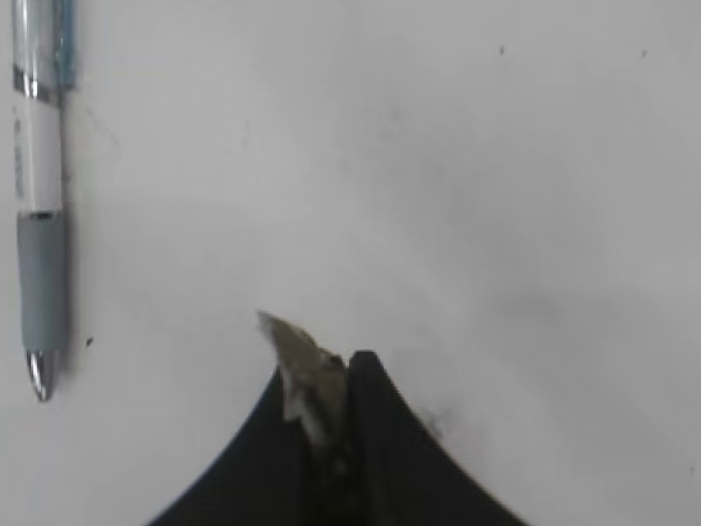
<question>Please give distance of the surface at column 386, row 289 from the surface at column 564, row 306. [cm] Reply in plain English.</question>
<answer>Estimated: 4.7 cm.</answer>
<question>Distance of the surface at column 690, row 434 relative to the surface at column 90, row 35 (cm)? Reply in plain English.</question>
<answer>It comes to 19.4 cm.</answer>
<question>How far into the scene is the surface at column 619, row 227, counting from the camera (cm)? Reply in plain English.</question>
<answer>16.3 cm from the camera.</answer>
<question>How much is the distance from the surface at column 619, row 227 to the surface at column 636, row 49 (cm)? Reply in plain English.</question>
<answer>4.4 cm</answer>
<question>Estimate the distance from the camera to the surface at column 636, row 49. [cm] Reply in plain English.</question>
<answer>It's 15.6 cm away.</answer>
